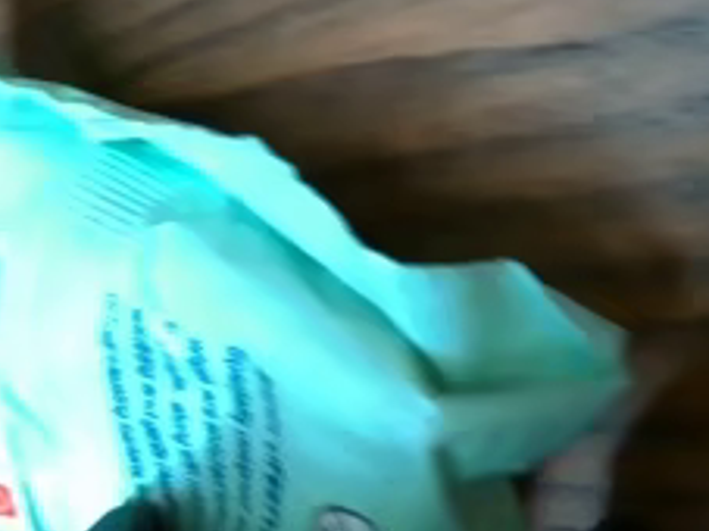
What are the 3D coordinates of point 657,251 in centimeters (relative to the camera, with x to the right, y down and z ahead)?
(2.7, -0.1, 8.8)

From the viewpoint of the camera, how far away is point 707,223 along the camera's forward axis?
0.085 meters

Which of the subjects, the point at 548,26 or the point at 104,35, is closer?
the point at 548,26

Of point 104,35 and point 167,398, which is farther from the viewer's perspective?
point 104,35

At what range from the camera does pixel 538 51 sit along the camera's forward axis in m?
0.087

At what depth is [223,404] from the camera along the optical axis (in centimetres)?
8.4

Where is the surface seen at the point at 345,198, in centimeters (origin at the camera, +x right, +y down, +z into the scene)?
(-0.1, -0.7, 10.1)

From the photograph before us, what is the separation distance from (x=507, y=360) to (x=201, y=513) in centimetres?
3.0

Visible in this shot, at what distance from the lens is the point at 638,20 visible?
8.3 centimetres

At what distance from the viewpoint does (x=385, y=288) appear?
0.256 ft

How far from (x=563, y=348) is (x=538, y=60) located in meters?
0.026

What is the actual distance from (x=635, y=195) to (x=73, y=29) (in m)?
0.063

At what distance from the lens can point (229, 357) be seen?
0.083 m

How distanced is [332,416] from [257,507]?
0.037 ft

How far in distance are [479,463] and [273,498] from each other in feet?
0.056

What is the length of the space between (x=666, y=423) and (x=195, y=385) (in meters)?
0.043

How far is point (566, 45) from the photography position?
0.086 metres

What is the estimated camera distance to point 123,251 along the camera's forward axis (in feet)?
0.285

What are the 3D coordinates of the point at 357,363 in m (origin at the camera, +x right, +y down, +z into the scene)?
(0.000, 0.007, 0.078)

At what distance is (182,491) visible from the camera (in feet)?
0.290
